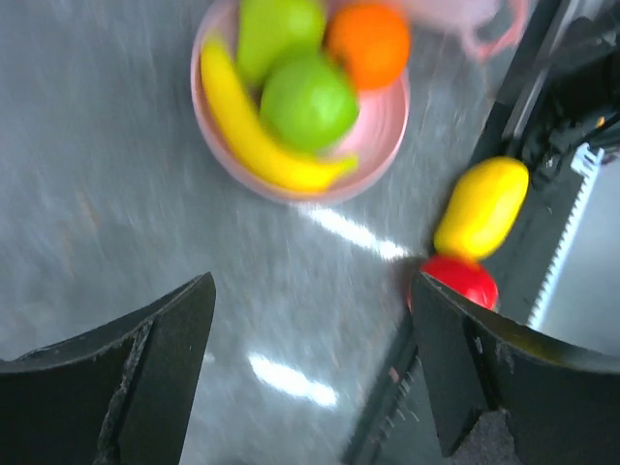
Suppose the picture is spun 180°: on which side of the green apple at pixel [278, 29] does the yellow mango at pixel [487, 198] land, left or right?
Left

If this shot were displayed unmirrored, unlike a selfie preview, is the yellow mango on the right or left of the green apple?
Right

